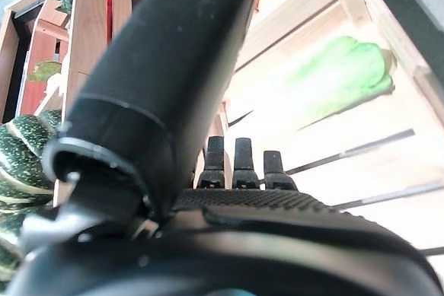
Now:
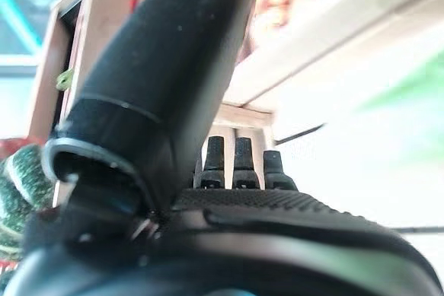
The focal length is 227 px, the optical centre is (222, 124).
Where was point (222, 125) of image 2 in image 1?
hidden
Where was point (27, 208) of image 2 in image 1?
[31, 161]
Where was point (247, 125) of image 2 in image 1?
hidden
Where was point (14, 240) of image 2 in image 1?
[14, 191]
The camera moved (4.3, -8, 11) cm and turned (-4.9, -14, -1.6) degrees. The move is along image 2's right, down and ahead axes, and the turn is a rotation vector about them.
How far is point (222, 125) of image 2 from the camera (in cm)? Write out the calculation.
Match in image 1: hidden, so can't triangulate
Estimated depth ~ 37.1 cm
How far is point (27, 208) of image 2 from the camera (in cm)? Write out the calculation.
Match in image 1: (31, 161)
Lens distortion: small
With the camera's turn undone = (31, 161) rotated by (4.9, 14, 1.6) degrees = (111, 133)
Shift in x = 111 - 27 = 84 px
Pixels from centre = 111 - 222 = -111 px
Depth = (focal length * move right - pixels from centre * move ahead) / shift = (227 * 4.3 - (-111) * 11) / 84 = (976.1 - (-1221)) / 84 = 2197.1 / 84 = 26.2 cm
